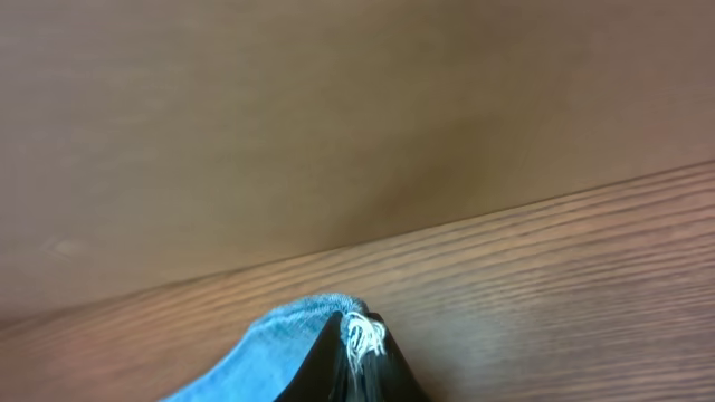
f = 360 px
camera depth of the point at (696, 84) (cm) = 20
the point at (503, 27) distance from viewpoint (cm) = 15
depth reading for the point at (508, 51) (cm) = 16
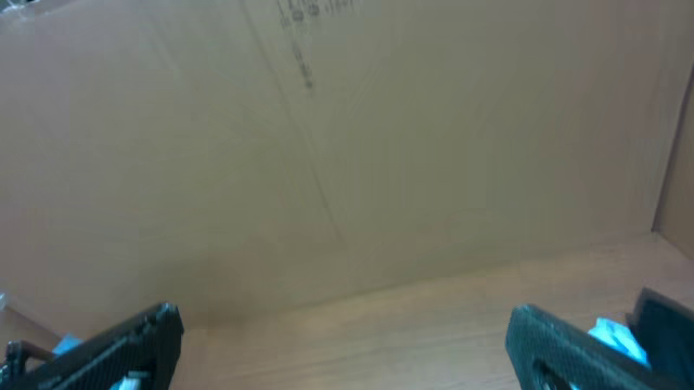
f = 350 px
camera depth of the point at (312, 203) (cm) = 71
the point at (312, 340) distance from viewpoint (cm) = 81
depth reading for the point at (484, 28) (cm) = 53
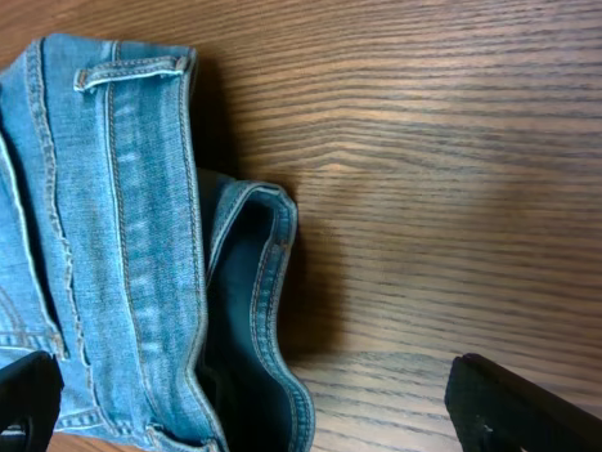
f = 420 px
camera depth of the point at (598, 237) (cm) = 16
the point at (328, 193) distance from viewpoint (cm) = 19
depth reading for the point at (373, 128) (cm) = 18
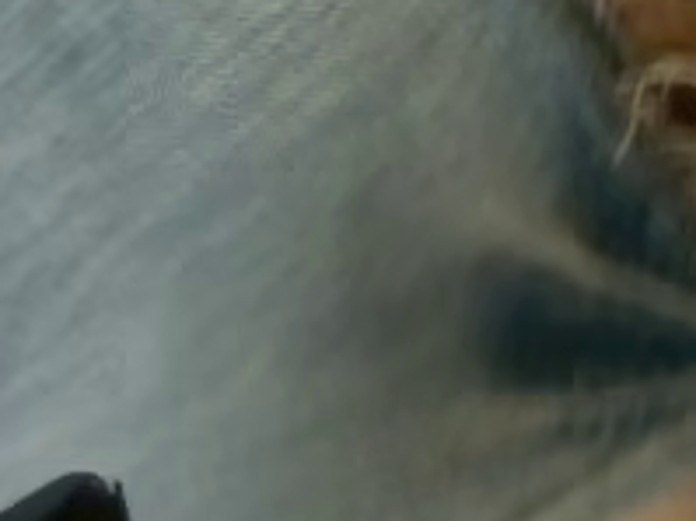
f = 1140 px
camera depth of the point at (194, 375) (cm) = 17
the point at (505, 113) distance from viewpoint (cm) = 13
depth reading for the point at (641, 225) (cm) = 13
